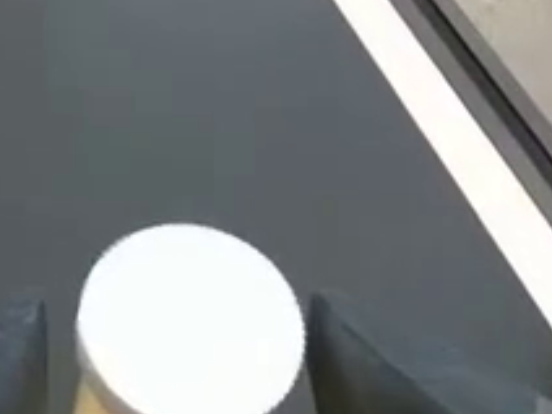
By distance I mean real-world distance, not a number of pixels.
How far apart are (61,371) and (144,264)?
63mm

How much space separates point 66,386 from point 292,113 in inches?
3.59

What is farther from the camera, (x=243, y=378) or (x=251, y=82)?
(x=251, y=82)

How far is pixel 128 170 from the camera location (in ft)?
0.622

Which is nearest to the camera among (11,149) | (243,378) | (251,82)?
(243,378)

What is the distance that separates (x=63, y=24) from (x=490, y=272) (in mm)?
117

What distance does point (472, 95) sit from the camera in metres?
0.227

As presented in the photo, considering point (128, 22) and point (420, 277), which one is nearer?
point (420, 277)

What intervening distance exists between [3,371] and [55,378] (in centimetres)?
8.2

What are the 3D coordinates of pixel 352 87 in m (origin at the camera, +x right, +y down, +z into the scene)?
(0.018, -0.031, 0.224)

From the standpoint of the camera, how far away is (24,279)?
16.7cm

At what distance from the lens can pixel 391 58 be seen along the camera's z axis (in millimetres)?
230

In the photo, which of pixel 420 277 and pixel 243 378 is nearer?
pixel 243 378

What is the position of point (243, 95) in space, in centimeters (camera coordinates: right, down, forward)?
(-0.9, -2.8, 21.2)

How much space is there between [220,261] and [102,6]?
130 mm

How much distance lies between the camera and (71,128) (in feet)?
0.630

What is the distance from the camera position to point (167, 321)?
102 millimetres

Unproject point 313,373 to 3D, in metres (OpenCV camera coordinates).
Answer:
(0.004, 0.020, 0.106)

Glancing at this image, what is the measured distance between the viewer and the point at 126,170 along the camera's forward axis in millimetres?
190

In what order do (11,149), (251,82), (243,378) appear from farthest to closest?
(251,82), (11,149), (243,378)

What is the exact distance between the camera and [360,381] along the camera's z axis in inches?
3.58

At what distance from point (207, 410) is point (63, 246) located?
87 millimetres

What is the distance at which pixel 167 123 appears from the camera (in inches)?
7.90
